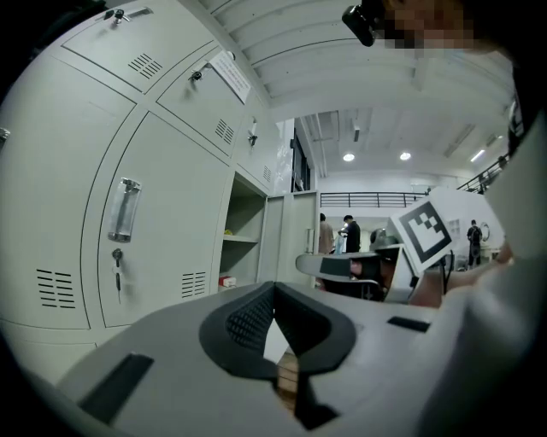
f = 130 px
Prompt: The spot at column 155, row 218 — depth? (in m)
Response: 0.202 m

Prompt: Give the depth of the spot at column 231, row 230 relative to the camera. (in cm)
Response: 75.0 cm

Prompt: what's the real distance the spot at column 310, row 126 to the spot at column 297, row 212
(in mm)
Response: 5012 mm

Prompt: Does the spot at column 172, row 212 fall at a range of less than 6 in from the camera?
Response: no

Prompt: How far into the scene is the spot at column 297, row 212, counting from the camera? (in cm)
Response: 52.8 cm

